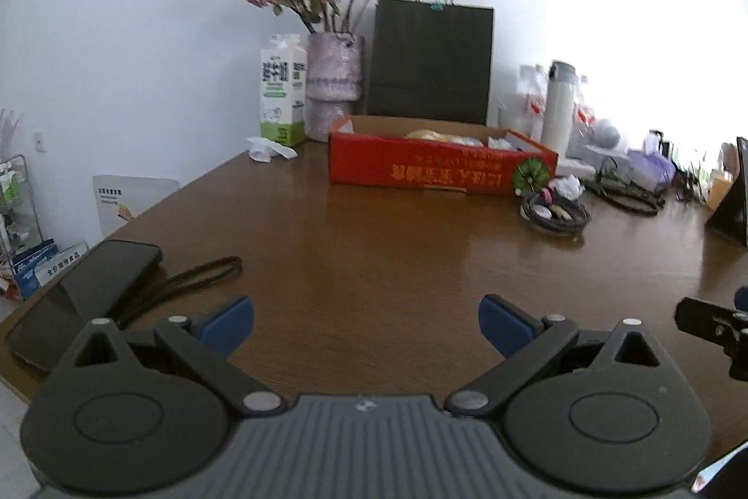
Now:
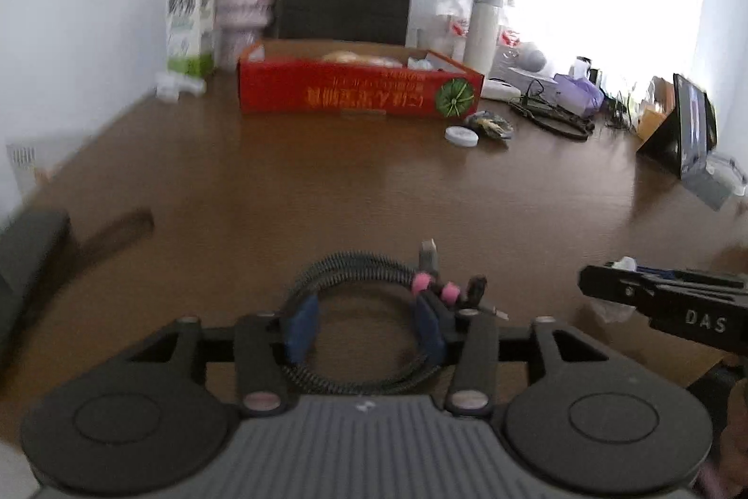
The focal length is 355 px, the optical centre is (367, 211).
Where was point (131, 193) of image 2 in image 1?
[220, 242]
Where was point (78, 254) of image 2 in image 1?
[164, 288]
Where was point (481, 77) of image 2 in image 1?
[555, 155]
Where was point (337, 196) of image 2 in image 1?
[416, 265]
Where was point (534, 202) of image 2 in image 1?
[602, 277]
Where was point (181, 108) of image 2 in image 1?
[272, 172]
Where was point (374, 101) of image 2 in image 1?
[455, 179]
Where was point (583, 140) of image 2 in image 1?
[654, 215]
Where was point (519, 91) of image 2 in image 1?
[593, 169]
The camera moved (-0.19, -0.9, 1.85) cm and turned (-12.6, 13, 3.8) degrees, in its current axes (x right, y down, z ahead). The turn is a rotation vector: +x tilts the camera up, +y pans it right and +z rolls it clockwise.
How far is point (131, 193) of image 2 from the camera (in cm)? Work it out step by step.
In image 1: (220, 242)
Lens distortion: too large to triangulate
Depth ≈ 25.6 cm
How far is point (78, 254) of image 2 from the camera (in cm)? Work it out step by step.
In image 1: (164, 288)
Lens distortion: too large to triangulate
Depth ≈ 18.6 cm
